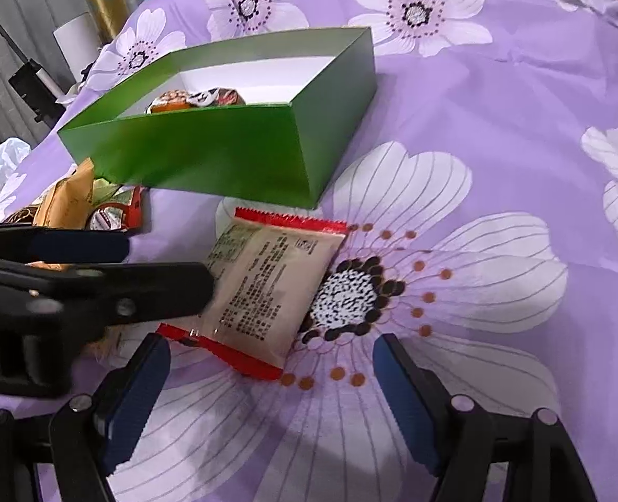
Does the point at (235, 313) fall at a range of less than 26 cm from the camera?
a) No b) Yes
b) Yes
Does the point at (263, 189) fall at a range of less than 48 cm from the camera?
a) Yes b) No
a) Yes
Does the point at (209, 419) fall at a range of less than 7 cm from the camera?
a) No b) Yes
a) No
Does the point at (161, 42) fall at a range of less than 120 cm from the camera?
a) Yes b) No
a) Yes
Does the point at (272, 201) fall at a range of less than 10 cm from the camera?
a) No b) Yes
a) No
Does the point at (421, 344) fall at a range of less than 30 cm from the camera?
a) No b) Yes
b) Yes
